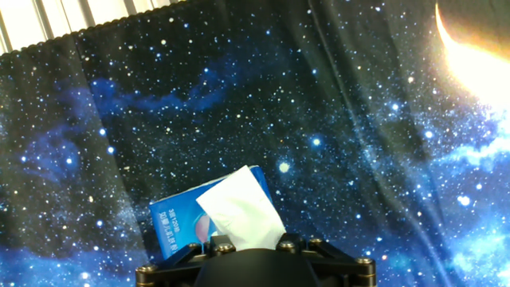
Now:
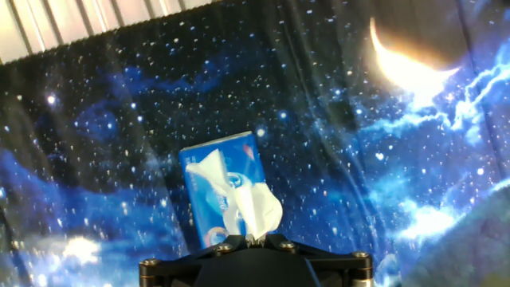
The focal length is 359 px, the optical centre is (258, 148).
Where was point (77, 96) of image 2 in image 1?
[27, 120]
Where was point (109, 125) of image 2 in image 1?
[68, 160]
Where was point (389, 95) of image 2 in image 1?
[470, 110]
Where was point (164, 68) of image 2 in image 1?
[147, 80]
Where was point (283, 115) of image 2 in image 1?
[316, 141]
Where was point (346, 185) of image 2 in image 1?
[416, 245]
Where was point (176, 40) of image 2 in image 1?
[164, 42]
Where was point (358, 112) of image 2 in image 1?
[428, 135]
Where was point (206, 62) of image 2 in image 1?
[206, 70]
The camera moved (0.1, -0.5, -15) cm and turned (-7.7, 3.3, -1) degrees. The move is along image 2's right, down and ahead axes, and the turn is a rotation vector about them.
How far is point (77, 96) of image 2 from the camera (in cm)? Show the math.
In image 1: (27, 120)
Lens distortion: small
Corrected for the turn = (27, 120) rotated by (7.7, -3.3, 1) degrees = (-8, 64)
Disparity in x = -8 - 77 = -85 px
Pixels from centre = -8 - 258 = -266 px
Depth = (focal length · move right - pixels from centre · move ahead) / disparity = (359 · 0.1 - (-266) · (-15)) / (-85) = (35.9 - 3990) / (-85) = -3954.1 / (-85) = 46.5 cm
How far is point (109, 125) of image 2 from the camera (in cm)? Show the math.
In image 1: (68, 160)
Lens distortion: small
Corrected for the turn = (68, 160) rotated by (7.7, -3.3, 1) degrees = (40, 108)
Disparity in x = 40 - 109 = -69 px
Pixels from centre = 40 - 258 = -218 px
Depth = (focal length · move right - pixels from centre · move ahead) / disparity = (359 · 0.1 - (-218) · (-15)) / (-69) = (35.9 - 3270) / (-69) = -3234.1 / (-69) = 46.9 cm
